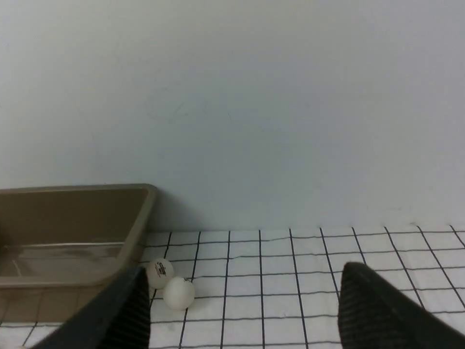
| the ball at (179, 291) est. width | 0.039 m |
| the ball at (179, 291) observed depth | 0.540 m |
